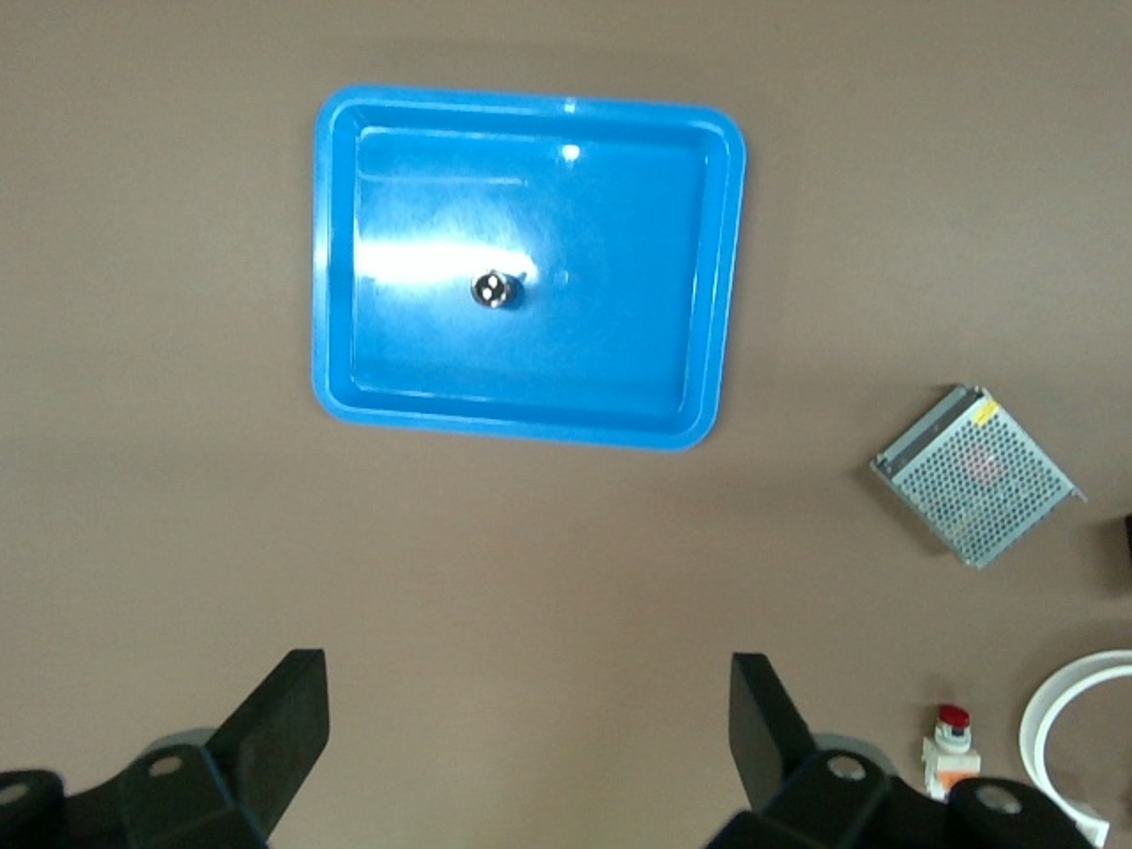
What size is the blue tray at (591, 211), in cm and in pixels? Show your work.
Real span ≈ 33.4 cm
Edges: (313, 250), (731, 282)
Span in pixels = √((731 − 313)² + (282 − 250)²) = 419 px
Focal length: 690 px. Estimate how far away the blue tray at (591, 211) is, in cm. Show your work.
Distance from the camera = focal length × real span ÷ span in pixels = 690 × 33.4 ÷ 419 = 55.0 cm
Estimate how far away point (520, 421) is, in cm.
56.8
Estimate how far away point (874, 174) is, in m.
0.54
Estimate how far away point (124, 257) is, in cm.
58.2
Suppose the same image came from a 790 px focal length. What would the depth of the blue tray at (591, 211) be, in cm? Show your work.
Distance from the camera = focal length × real span ÷ span in pixels = 790 × 33.4 ÷ 419 = 63.0 cm
